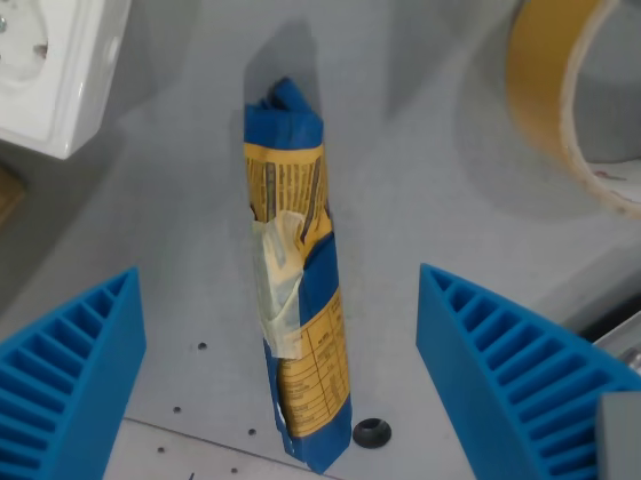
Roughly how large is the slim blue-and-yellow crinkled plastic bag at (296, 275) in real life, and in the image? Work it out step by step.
Actual size ≈ 15.3 cm
Opposite edges: (276, 84), (317, 471)
Size in pixels = √((317 - 276)² + (471 - 84)²) = 389 px
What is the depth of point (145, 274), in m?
0.281
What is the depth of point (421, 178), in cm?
26.5
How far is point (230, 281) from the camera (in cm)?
28.3
